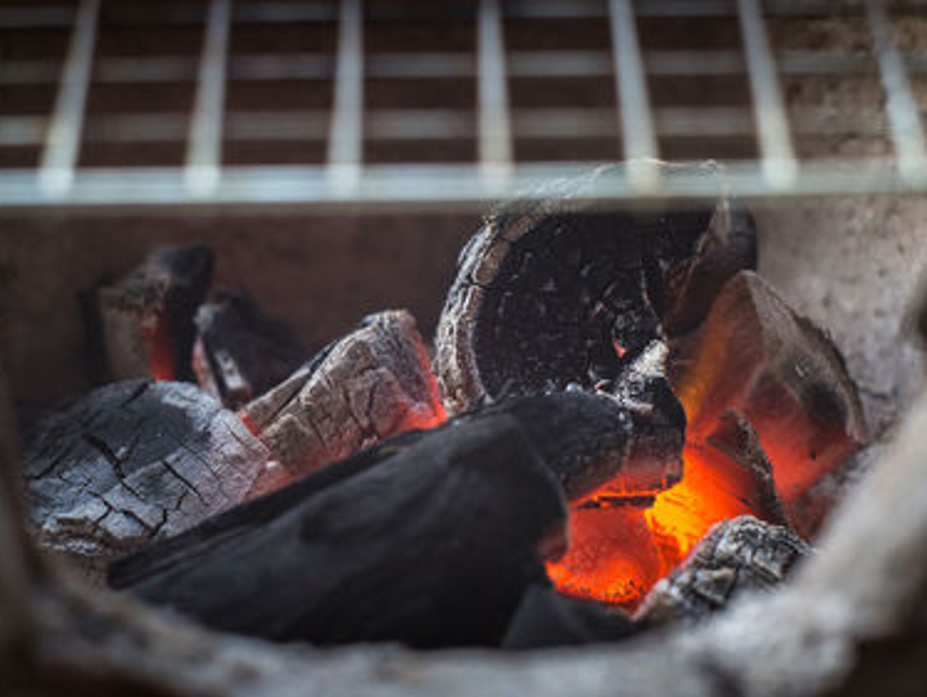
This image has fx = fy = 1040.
Judging by eye, the burning charcoal seen at (397, 532) is 8 in from the camera.
